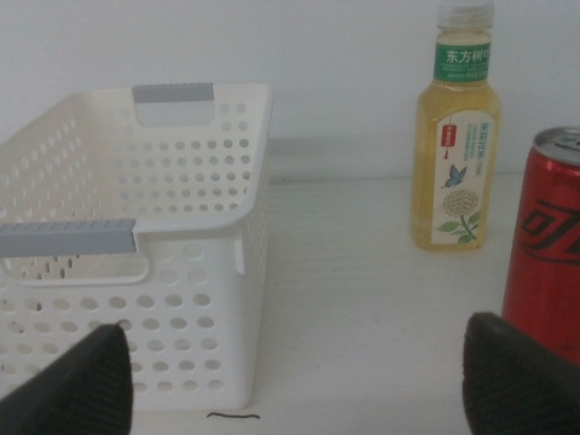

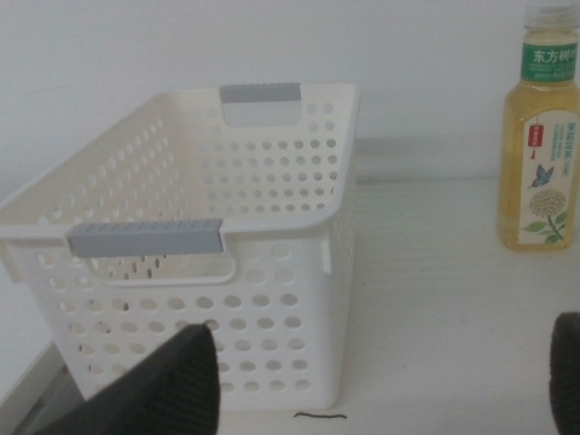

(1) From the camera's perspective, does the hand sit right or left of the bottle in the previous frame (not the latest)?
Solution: left
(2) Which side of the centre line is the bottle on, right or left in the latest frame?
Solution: right
